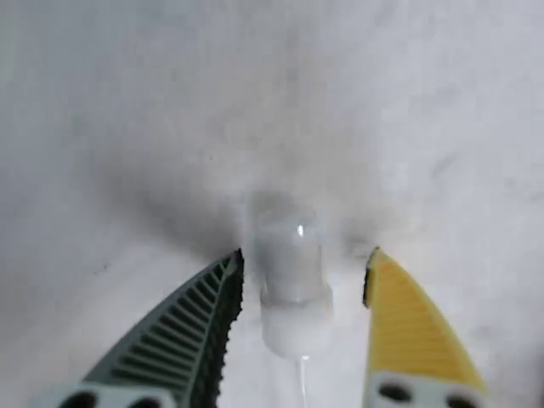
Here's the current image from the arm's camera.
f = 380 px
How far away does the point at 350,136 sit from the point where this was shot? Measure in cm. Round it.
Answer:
That's 12 cm.
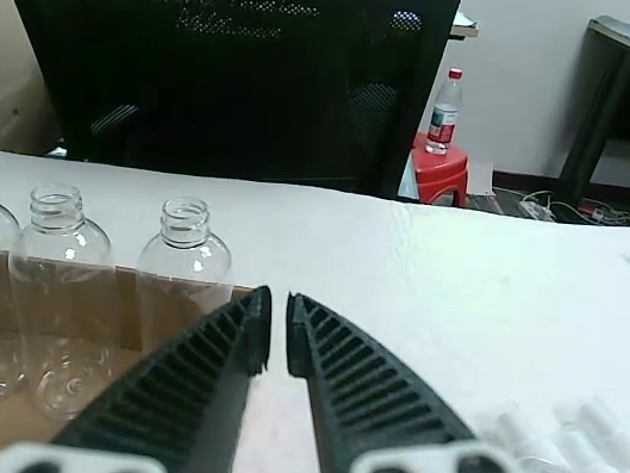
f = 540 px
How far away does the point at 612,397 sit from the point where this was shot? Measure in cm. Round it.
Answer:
That's 31 cm.
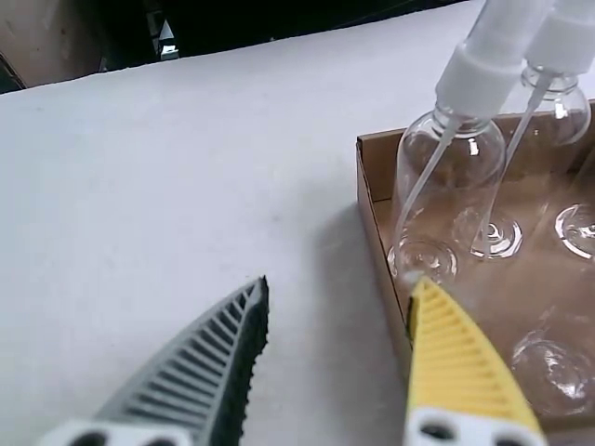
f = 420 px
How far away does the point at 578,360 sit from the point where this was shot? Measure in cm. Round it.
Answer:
That's 19 cm.
